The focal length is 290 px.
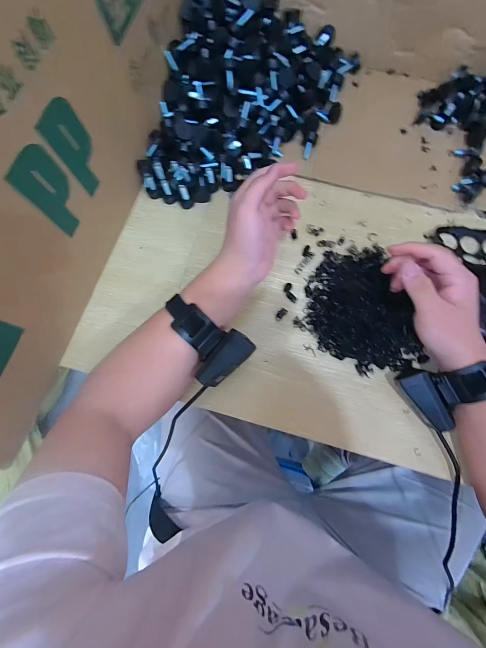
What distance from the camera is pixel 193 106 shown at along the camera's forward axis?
0.411 metres

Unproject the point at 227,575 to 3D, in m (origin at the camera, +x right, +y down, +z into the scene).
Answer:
(-0.013, 0.202, 0.237)

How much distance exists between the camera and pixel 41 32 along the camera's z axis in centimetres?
23.6

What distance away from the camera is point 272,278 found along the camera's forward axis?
39.4 centimetres

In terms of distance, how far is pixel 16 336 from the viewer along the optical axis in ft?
0.967

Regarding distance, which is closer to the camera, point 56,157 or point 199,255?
point 56,157

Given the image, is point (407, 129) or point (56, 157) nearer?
point (56, 157)

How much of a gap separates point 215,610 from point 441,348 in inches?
11.74

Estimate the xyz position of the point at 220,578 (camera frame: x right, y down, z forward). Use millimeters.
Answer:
(-18, 198, 229)

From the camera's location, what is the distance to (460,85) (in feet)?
1.412

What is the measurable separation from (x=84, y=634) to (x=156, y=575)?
66 millimetres

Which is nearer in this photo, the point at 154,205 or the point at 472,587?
the point at 154,205

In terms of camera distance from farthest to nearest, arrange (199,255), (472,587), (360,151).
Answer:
(472,587), (360,151), (199,255)

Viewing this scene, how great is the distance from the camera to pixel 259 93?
15.71 inches

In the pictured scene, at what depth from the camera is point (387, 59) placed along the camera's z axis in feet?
1.556

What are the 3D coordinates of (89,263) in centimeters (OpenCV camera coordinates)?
(-20.1, -7.9, 38.2)

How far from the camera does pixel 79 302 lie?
38.4 centimetres

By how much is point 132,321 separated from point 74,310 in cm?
7.7

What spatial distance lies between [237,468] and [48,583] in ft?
1.131

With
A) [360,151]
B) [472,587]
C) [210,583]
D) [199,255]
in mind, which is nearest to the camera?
[210,583]

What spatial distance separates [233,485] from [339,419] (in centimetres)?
22.9

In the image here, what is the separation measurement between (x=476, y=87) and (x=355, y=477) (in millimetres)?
656

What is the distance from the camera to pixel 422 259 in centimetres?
30.2
